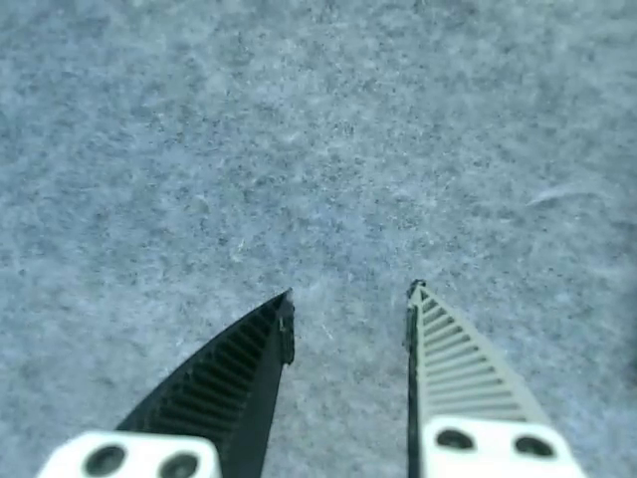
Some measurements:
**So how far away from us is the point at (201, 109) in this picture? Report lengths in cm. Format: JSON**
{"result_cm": 13}

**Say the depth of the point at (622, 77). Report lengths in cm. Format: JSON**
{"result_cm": 12}

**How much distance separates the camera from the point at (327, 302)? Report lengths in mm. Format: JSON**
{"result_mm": 137}

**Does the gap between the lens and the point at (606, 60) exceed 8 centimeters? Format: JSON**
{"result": true}

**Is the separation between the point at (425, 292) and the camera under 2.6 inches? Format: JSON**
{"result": false}

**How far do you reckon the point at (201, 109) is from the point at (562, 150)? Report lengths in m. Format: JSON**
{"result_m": 0.10}

